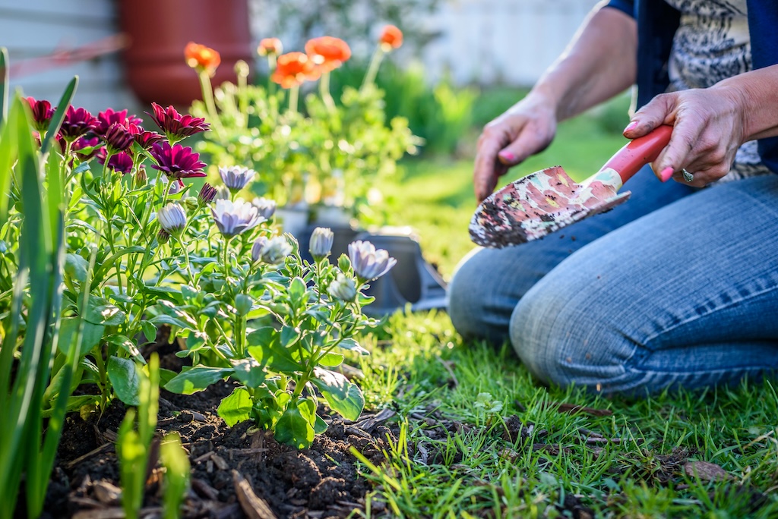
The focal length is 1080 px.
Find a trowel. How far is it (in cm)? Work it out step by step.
Location: (560, 196)
Opposite edges: (470, 235), (669, 140)
Size in the image = √((669 - 470)² + (235 - 140)²) = 221 px
True size ≈ 22.0 cm
Depth = focal length · true size / size in the image = 1080 · 22.0 / 221 = 107.5 cm
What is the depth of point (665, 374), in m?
1.184
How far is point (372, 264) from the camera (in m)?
0.914
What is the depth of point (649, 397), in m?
1.179
